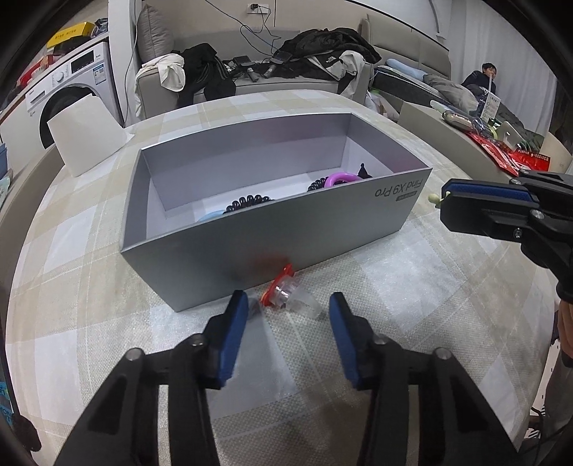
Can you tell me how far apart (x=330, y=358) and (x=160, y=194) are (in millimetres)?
169

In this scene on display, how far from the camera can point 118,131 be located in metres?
0.26

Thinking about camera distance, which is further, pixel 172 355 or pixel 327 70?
pixel 327 70

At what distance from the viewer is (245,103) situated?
367 mm

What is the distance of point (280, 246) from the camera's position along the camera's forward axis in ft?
0.37

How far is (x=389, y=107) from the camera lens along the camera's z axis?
1388 mm

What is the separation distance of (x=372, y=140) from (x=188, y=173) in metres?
0.15

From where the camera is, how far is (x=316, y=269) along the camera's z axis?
143 mm

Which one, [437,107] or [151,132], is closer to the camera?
[151,132]

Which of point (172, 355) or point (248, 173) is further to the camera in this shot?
point (248, 173)

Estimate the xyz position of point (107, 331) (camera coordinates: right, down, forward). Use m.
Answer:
(-0.120, 0.059, 0.102)

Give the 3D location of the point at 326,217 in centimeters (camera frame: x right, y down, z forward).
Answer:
(2.0, -1.3, 10.9)

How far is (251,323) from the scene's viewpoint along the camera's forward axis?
0.12m

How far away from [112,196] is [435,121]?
0.51 metres

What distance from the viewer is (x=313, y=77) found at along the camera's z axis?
102.9 cm

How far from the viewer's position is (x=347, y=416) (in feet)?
0.28

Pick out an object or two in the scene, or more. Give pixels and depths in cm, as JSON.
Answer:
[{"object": "desk", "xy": [411, 286], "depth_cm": 13.6}, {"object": "red clip", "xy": [278, 293], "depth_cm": 11.5}]

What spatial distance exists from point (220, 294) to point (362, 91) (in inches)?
59.36
